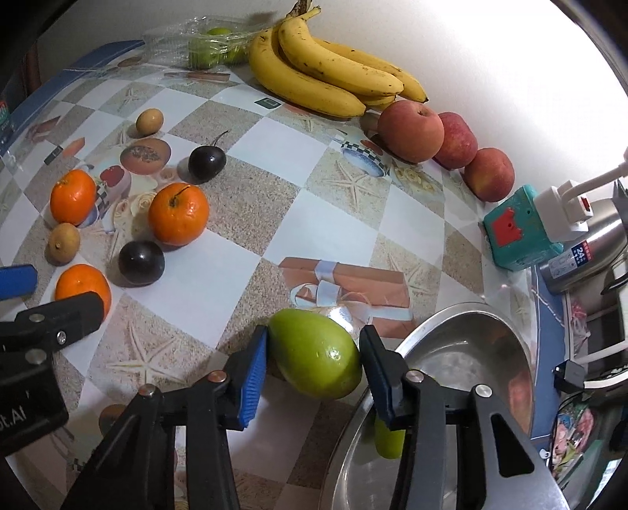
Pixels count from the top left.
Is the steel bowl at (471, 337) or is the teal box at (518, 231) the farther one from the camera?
the teal box
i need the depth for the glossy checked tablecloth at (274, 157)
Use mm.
175 millimeters
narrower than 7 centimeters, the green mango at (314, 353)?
yes
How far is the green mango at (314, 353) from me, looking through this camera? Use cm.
10 centimeters
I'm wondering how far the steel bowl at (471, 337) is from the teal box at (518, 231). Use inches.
6 inches
